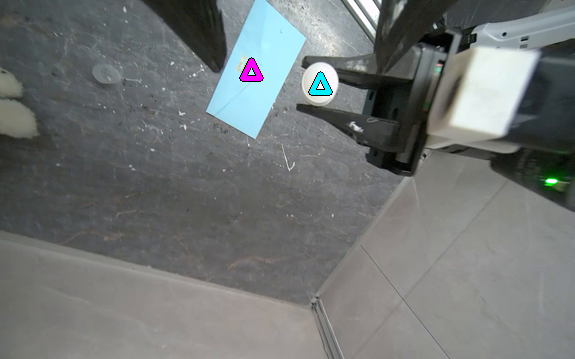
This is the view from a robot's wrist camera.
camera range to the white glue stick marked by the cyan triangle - 132 millimetres
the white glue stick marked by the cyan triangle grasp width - 24 millimetres
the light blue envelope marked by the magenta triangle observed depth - 397 millimetres
